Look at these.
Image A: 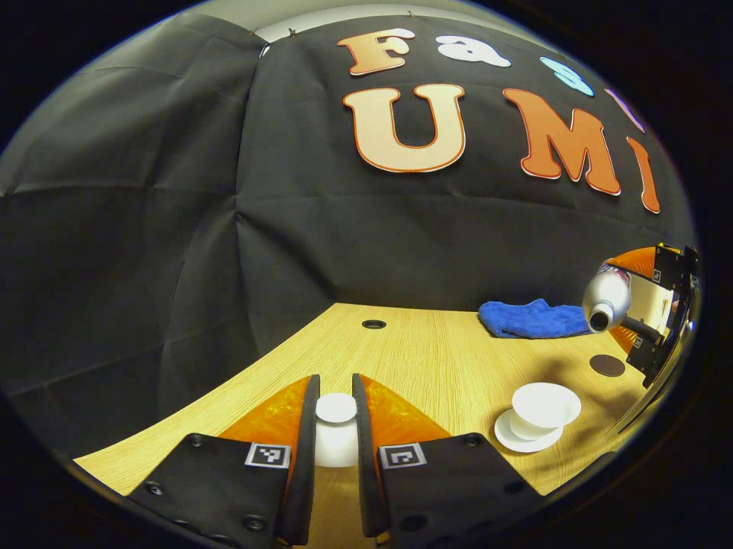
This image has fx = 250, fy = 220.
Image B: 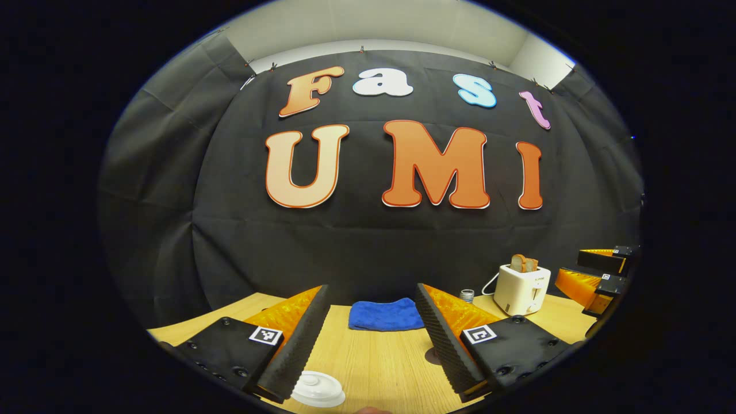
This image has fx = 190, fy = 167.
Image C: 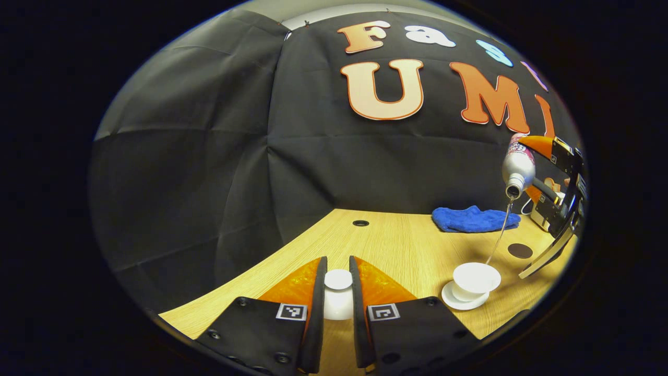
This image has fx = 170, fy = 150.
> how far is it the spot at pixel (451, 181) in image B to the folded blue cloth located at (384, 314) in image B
~499 millimetres.
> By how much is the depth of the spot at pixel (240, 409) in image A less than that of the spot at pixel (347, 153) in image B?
344 millimetres.
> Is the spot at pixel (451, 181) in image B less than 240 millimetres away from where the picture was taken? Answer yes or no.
No.
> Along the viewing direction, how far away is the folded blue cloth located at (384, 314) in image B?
~468 millimetres.
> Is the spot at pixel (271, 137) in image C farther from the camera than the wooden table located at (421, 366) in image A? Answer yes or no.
Yes.
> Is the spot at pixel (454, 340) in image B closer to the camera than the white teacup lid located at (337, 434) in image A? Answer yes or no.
Yes.
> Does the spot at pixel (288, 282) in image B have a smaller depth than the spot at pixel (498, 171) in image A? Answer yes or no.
No.
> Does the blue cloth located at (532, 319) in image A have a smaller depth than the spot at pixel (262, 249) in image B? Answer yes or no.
Yes.
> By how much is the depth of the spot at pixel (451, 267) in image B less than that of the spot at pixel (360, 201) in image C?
123 millimetres.
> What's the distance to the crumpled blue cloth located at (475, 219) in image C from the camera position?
~410 millimetres.
